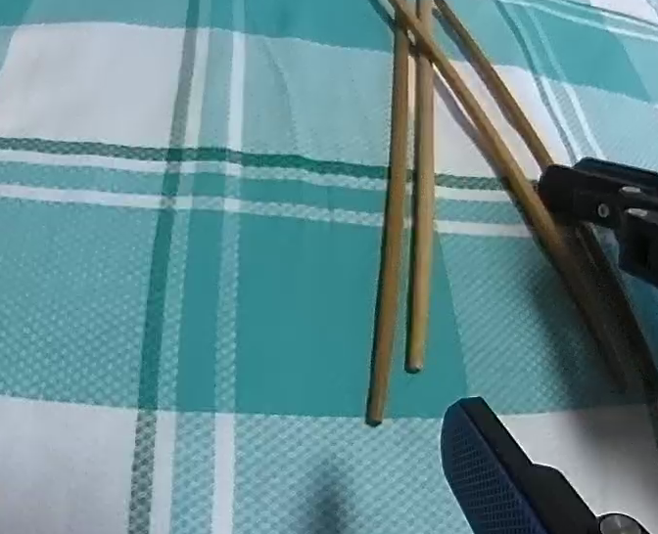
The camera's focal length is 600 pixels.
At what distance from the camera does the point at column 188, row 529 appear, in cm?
14.2 centimetres

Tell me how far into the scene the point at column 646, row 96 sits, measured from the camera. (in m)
0.315 metres

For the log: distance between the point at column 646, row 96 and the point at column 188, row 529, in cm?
32.8 centimetres

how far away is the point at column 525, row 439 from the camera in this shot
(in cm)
17.9 centimetres

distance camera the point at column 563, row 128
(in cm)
27.1 centimetres

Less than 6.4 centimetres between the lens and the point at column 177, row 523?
No

